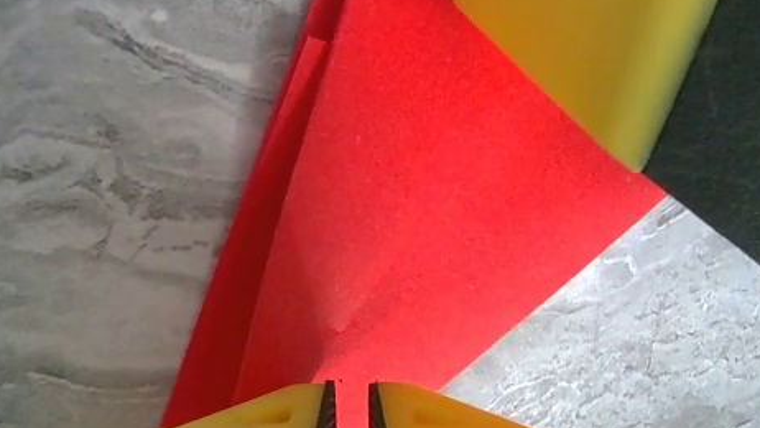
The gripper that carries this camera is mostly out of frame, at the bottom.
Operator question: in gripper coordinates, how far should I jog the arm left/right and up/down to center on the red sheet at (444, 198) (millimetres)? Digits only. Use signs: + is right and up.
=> +16, +21
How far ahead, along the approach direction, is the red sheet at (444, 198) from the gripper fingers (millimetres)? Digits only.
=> 27
